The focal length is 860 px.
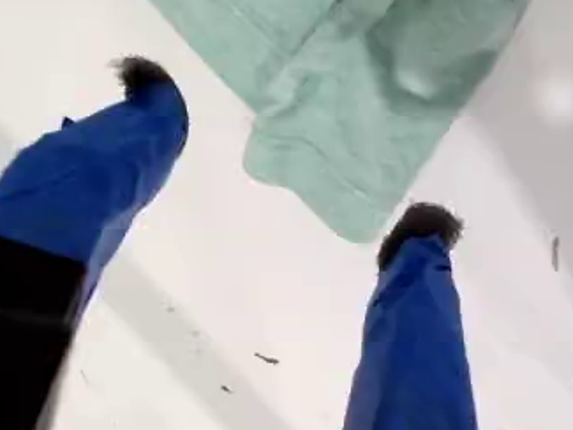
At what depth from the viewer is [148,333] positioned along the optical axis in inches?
14.42

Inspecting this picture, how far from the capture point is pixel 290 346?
0.326 metres

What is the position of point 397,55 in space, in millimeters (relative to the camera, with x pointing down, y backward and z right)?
(-45, -249, 32)

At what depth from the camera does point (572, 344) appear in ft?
0.858

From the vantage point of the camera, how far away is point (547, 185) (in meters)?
0.244

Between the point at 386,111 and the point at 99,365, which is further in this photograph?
the point at 99,365

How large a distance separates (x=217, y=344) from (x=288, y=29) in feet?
0.451

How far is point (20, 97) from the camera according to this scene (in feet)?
1.120

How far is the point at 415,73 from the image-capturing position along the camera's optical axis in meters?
0.249

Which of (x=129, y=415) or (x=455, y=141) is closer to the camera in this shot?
(x=455, y=141)

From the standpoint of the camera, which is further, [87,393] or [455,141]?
[87,393]

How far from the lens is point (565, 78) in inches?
8.95

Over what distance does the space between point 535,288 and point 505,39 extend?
0.253 feet

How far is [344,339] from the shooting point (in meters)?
0.310

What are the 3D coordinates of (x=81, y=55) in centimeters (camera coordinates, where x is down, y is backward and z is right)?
(-5.4, -31.5, -7.0)

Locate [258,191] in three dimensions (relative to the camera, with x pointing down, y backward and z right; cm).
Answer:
(-0.8, -30.1, -0.9)

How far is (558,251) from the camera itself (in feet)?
0.821

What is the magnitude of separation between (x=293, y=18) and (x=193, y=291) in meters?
0.123

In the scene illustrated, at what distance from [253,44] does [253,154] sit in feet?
0.123

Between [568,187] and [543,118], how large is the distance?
2.1 centimetres
